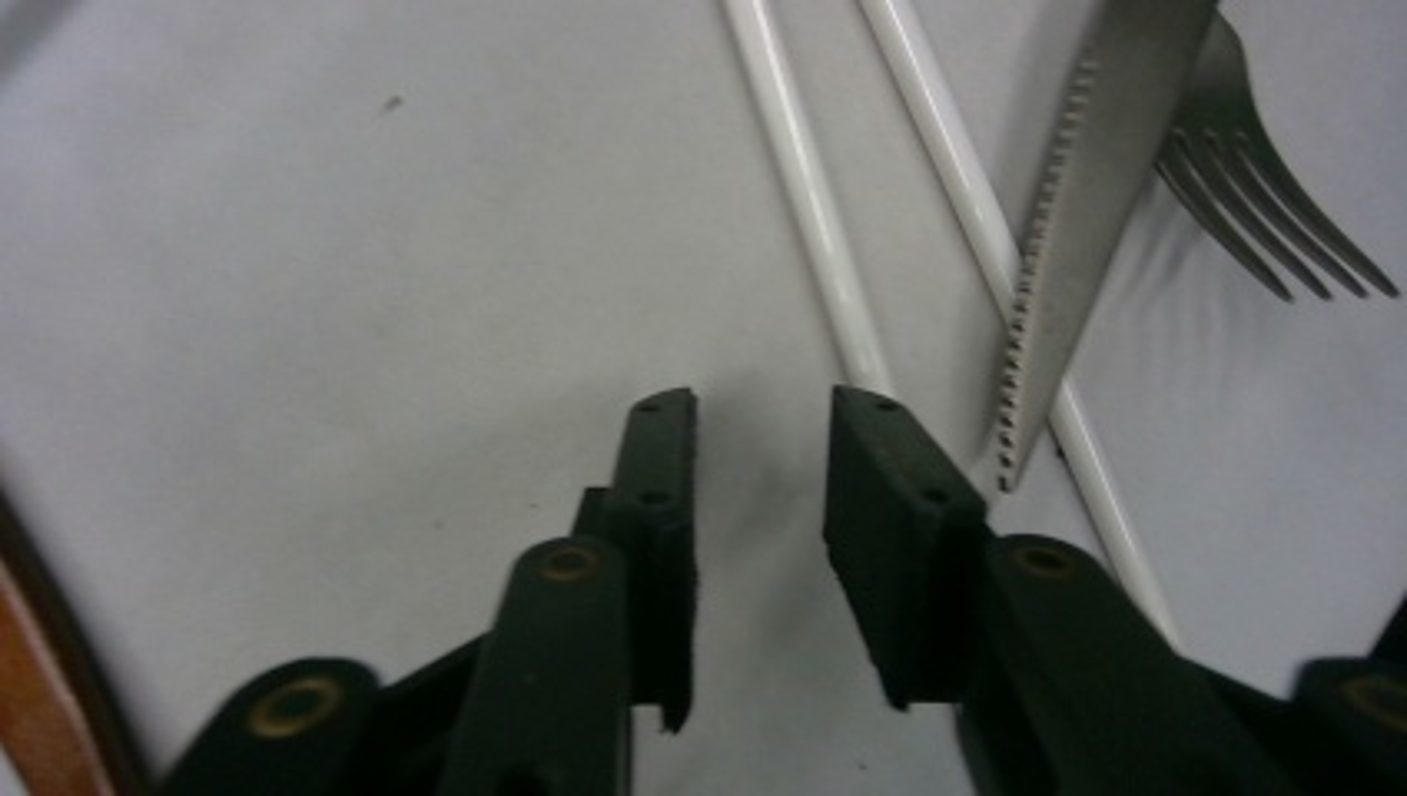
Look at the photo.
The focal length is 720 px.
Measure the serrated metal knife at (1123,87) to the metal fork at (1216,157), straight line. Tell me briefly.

Looks like 23 millimetres.

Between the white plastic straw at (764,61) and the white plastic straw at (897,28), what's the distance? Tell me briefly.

Just about 24 millimetres.

